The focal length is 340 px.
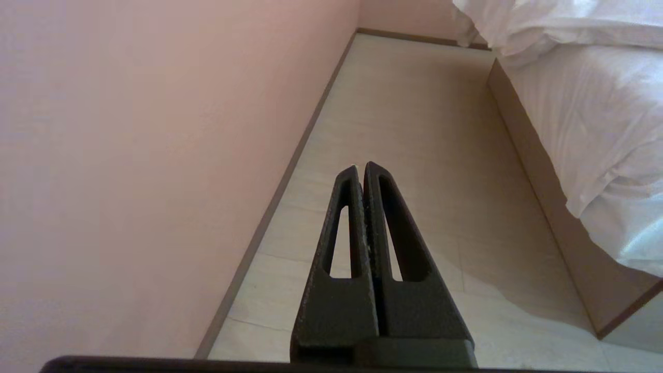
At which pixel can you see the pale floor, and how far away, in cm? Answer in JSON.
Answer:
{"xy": [425, 155], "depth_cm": 128.9}

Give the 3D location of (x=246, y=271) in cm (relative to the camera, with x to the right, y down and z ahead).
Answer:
(-21.3, 19.9, 85.3)

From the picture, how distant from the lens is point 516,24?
2.974 ft

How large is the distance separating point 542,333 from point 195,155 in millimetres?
846

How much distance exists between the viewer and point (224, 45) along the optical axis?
56.2cm

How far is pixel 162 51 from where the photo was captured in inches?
16.17

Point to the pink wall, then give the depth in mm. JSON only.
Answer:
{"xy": [155, 155], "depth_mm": 432}

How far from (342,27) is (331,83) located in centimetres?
32.6

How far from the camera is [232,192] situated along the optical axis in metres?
0.705

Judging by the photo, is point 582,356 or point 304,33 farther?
point 304,33

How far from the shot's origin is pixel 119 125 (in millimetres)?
363

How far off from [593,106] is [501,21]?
0.602m

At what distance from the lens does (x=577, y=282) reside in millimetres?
865

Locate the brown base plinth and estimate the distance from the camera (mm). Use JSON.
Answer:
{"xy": [544, 170], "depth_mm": 1108}

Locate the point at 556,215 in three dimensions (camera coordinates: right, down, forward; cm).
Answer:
(67.4, 7.0, 99.8)

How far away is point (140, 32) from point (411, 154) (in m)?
1.057

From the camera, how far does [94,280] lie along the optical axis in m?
0.365

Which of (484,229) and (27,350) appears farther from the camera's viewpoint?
(484,229)

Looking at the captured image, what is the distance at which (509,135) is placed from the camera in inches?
55.75

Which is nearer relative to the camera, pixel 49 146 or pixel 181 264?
pixel 49 146
